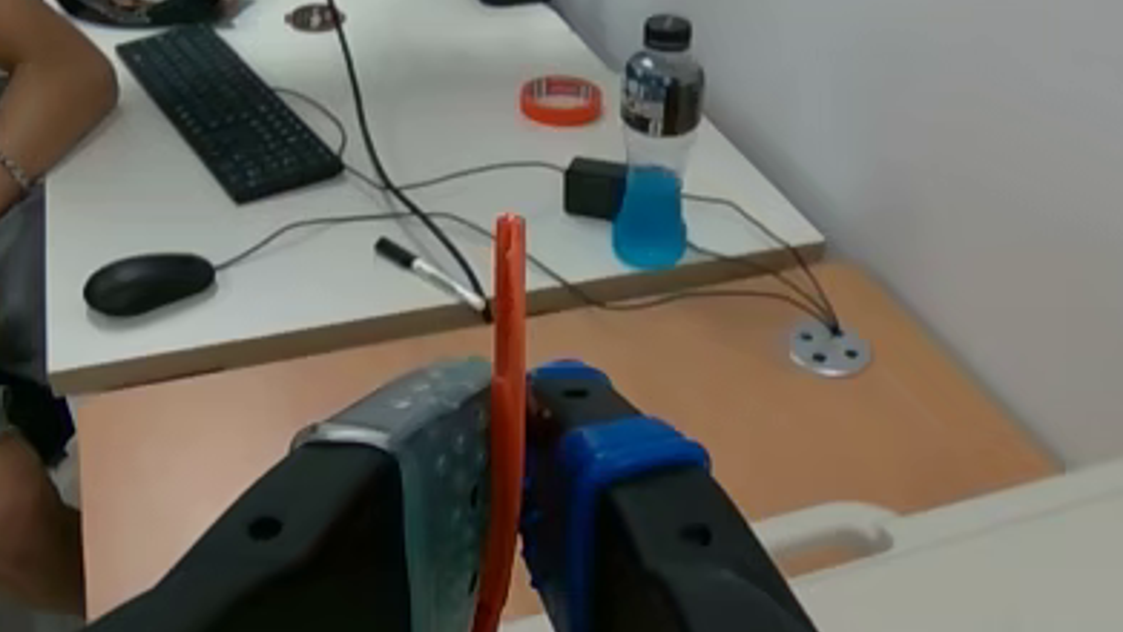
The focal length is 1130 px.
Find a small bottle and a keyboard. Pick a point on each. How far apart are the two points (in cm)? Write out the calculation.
Small bottle: pixel (667, 84), depth ≈ 91.0 cm
Keyboard: pixel (234, 119), depth ≈ 115.2 cm
Difference across the image ≈ 43.7 cm
Depth difference = 115.2 - 91.0 = 24.2 cm
Distance = √(difference across the image² + depth difference²) = √(43.7² + 24.2²) = 50.0 cm
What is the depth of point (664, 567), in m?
0.087
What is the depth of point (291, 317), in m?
0.922
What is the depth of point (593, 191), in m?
1.053
